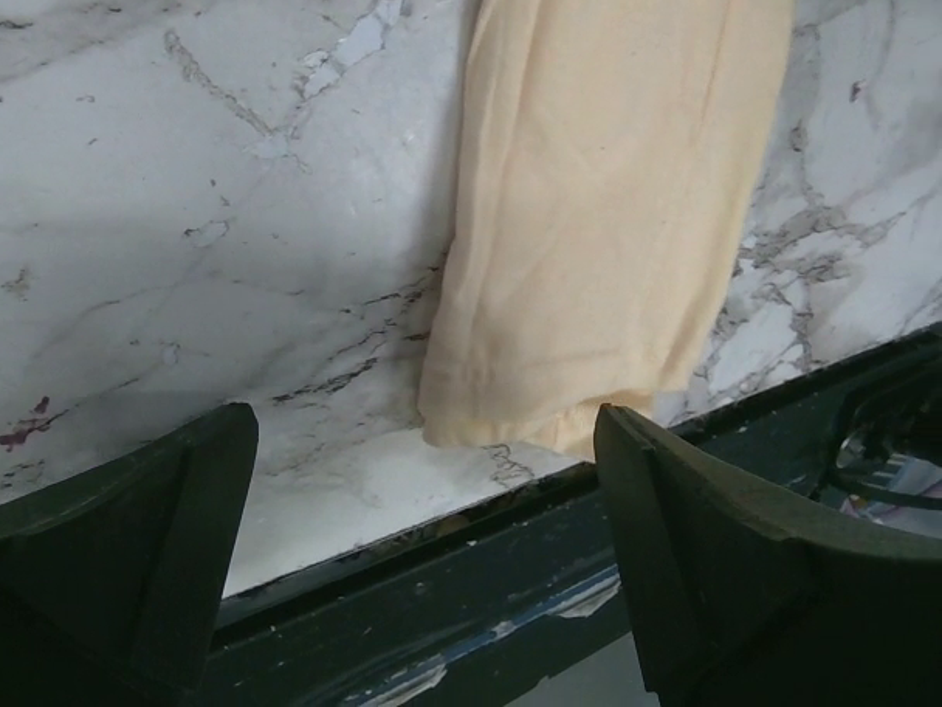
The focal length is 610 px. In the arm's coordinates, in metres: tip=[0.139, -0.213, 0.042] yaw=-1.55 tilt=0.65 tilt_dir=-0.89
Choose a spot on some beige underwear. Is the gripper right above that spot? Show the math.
Beige underwear: pixel (623, 86)
Going straight down, the gripper lands at: (370, 363)
Gap right in the picture ≈ 0.068 m
Gap up in the picture ≈ 0.072 m
Picture right, in the arm's axes = (cos(yaw), sin(yaw)) = (cos(-1.55), sin(-1.55)) = (0.021, -1.000)
Picture up, in the arm's axes = (-sin(yaw), cos(yaw)) = (1.000, 0.021)
Move = gap right × picture right + gap up × picture up = 0.068 × (0.021, -1.000) + 0.072 × (1.000, 0.021) = (0.073, -0.066) m
New position = tip + move = (0.139, -0.213) + (0.073, -0.066) = (0.212, -0.279) m
Length of the move = √(0.073² + (-0.066)²) = 0.098 m
Lined up (within 0.02 m)? 0.098 ≥ 0.02, so no
